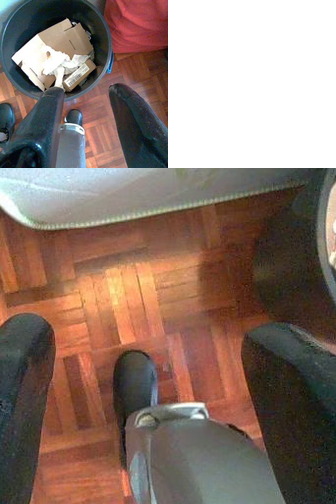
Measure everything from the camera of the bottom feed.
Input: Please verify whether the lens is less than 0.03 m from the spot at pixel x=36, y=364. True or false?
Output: False.
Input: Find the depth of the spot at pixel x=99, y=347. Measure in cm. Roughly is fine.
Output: Around 66 cm.
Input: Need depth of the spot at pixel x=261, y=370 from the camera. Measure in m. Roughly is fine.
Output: Around 0.10 m.
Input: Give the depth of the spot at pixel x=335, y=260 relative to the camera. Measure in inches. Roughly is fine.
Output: Around 21 in.
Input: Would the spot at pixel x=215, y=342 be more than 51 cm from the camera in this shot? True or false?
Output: True.
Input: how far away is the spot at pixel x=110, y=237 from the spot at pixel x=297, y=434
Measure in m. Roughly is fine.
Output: Around 0.61 m.
